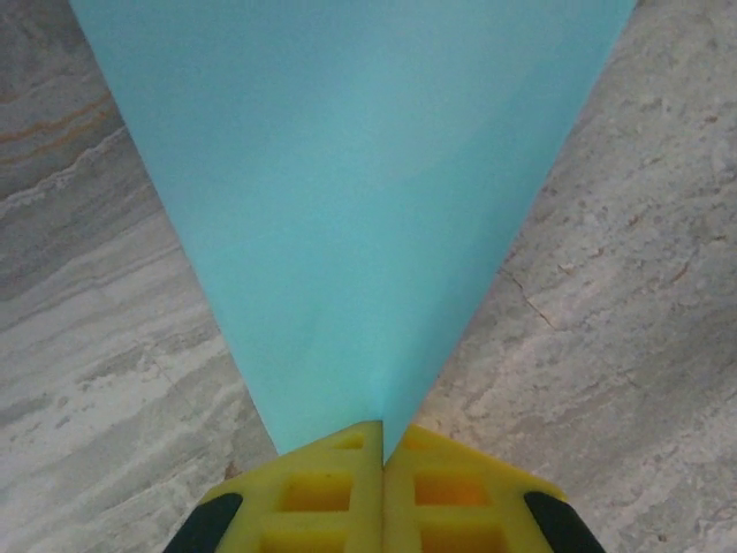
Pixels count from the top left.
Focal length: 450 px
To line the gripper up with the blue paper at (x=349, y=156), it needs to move 7 mm left.
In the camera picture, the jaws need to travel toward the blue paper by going up.
